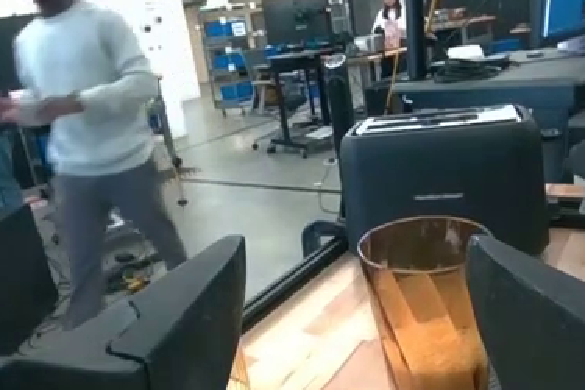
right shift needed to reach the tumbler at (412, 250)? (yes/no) yes
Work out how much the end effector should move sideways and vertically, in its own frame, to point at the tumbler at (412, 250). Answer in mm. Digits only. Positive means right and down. [64, 131]
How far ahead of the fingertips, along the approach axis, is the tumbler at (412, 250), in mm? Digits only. 238
